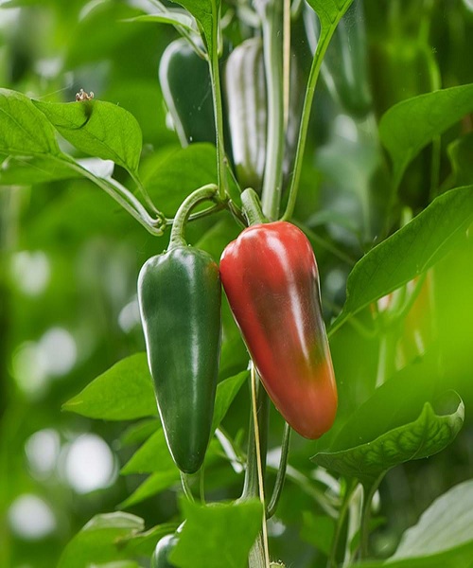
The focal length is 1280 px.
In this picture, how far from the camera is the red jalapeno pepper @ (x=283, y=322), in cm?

I'd say 47.4 centimetres.

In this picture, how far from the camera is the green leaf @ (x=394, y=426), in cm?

I'd say 53.3 centimetres.

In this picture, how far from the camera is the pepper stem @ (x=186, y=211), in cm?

I'd say 50.0 centimetres.

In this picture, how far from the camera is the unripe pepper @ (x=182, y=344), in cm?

I'd say 46.6 centimetres.

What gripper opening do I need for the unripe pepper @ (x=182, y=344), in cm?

I'd say 2.7 centimetres.

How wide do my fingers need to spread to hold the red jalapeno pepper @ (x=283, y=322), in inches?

About 1.2 inches.

